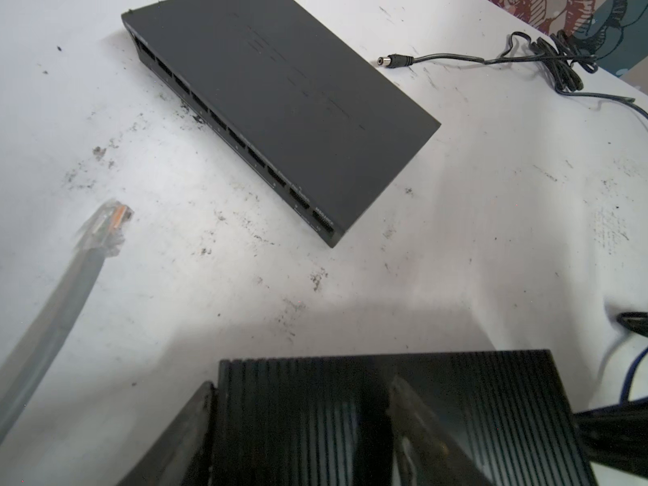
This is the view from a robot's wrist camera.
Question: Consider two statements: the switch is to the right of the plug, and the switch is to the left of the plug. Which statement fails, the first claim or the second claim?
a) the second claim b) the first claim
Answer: a)

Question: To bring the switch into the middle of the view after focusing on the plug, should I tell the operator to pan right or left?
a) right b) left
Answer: a)

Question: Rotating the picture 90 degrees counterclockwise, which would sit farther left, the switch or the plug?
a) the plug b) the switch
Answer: b)

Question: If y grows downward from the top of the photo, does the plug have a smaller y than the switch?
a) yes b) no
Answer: b)

